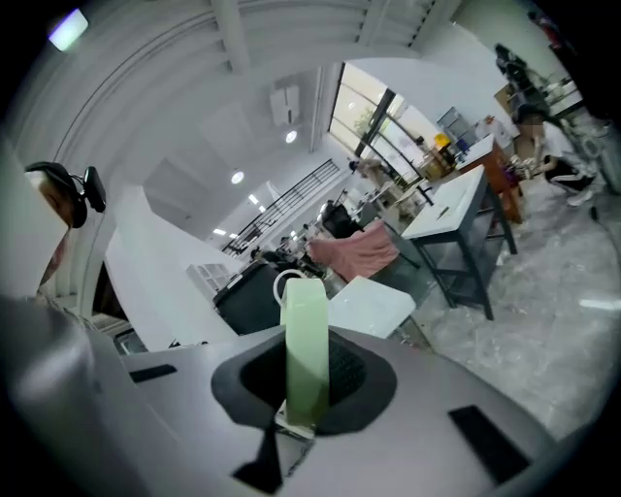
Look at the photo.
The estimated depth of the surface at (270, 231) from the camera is 659.3 centimetres.
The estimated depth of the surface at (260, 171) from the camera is 610.9 centimetres.
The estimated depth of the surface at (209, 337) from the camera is 75.5 centimetres.
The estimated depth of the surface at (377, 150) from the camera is 453.3 centimetres.
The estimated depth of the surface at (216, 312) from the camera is 94.2 centimetres.
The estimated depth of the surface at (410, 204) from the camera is 242.3 centimetres.
